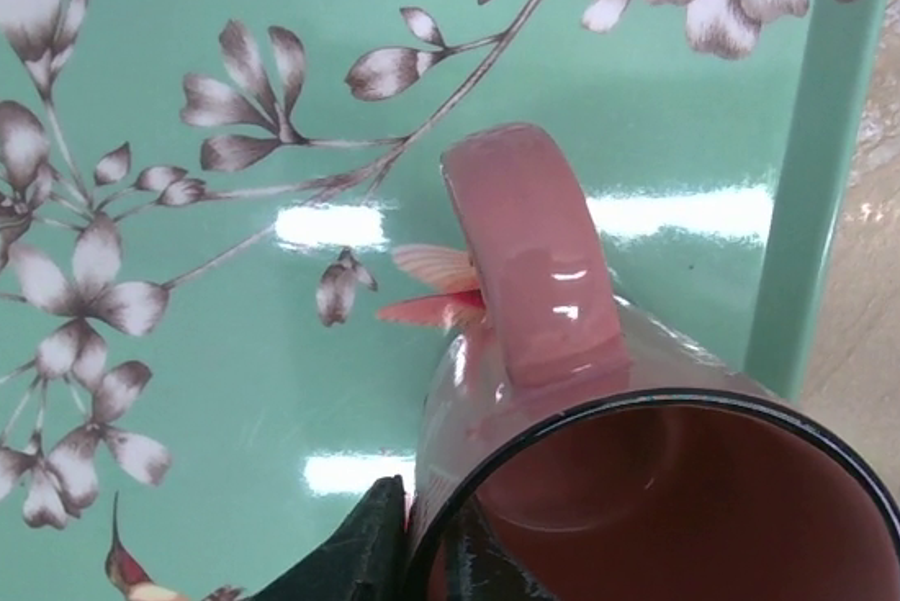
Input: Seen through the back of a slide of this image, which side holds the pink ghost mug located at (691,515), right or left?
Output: Left
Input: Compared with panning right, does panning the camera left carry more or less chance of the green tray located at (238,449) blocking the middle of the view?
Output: More
